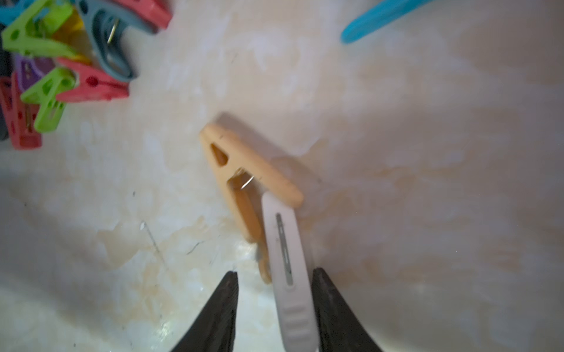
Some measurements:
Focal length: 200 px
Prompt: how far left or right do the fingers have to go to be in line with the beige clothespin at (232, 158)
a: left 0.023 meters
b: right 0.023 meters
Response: a

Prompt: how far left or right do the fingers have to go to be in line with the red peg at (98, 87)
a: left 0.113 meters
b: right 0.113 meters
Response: a

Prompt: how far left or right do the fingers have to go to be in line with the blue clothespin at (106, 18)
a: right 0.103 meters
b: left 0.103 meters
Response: b

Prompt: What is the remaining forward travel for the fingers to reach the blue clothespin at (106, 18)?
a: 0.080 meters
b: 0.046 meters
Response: a

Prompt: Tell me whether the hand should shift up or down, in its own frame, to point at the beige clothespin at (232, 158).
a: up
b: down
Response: a

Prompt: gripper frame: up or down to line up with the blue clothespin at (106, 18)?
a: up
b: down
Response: a

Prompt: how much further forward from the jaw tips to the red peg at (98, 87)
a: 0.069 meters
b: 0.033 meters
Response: a

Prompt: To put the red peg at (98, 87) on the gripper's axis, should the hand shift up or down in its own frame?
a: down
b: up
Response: b

